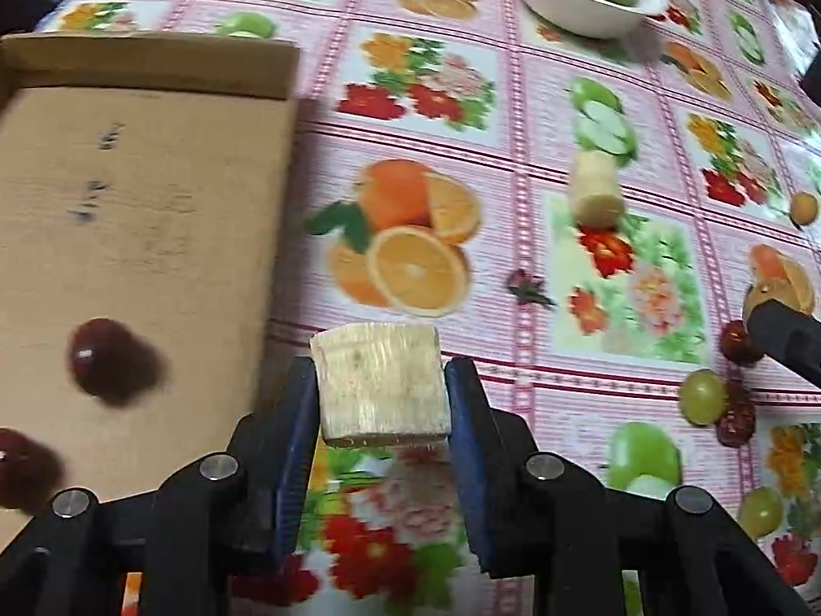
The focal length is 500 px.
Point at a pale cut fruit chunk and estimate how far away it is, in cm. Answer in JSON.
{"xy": [375, 371], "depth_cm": 10.6}
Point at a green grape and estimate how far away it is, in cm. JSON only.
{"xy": [700, 400], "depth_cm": 18.2}
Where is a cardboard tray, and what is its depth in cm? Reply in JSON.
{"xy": [90, 176], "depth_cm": 22.4}
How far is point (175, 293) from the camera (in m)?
0.196
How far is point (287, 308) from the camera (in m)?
0.205
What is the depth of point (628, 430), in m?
0.187
